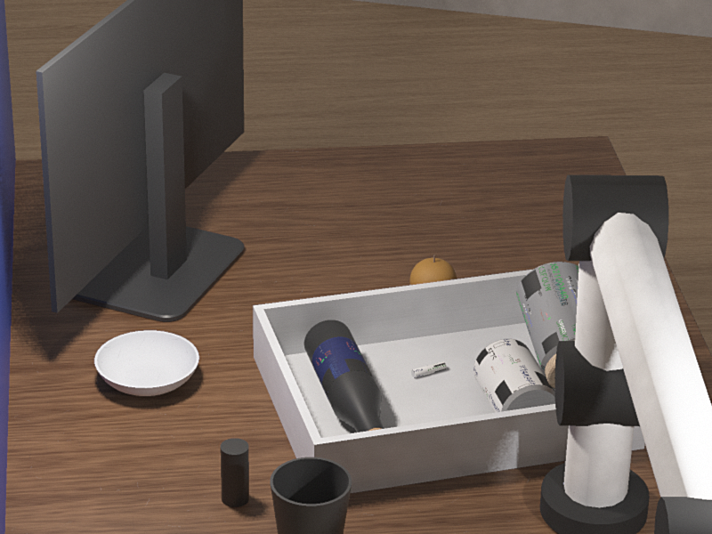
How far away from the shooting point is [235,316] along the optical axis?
278.2cm

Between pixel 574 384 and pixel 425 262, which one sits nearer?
pixel 574 384

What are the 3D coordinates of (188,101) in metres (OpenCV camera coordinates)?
(-0.219, -0.217, 2.839)

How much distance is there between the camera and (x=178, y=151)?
9.124ft

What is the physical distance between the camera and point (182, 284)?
2.828 meters

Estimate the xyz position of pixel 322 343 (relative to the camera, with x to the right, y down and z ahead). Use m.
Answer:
(-0.040, 0.092, 2.626)

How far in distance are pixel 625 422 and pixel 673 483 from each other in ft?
1.068

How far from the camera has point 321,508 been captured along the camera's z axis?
226.6cm

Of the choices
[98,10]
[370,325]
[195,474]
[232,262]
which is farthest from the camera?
[98,10]

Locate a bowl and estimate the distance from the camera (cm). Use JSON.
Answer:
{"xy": [147, 362], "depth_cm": 267.9}

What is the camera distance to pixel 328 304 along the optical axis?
2680 mm

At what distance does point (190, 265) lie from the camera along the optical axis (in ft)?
9.411

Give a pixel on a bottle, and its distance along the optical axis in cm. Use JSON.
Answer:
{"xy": [344, 375], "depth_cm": 256.1}

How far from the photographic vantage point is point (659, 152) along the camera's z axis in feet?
15.133

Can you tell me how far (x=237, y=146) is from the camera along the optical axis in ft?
15.105

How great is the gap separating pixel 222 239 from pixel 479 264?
34.7 centimetres

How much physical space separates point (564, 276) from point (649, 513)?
0.994 feet

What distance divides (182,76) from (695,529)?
1122 mm

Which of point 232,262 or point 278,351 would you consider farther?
point 232,262
